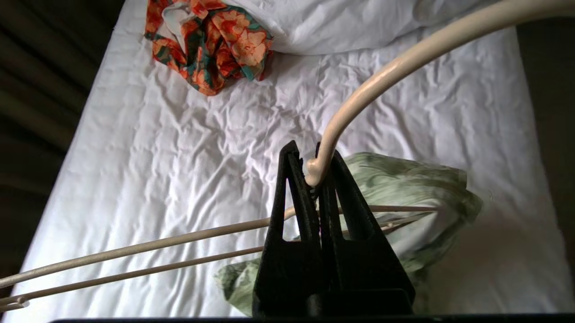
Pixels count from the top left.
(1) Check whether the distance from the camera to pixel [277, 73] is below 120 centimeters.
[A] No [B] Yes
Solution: B
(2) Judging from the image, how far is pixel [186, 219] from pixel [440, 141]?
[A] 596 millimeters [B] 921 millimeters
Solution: A
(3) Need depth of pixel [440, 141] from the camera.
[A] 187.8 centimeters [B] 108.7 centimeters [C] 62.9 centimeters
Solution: C
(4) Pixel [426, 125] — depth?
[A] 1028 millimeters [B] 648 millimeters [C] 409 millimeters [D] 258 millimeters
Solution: B
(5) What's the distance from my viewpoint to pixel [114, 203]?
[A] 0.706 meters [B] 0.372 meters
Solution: A
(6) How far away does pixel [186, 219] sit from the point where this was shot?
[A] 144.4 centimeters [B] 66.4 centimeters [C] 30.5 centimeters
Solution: B
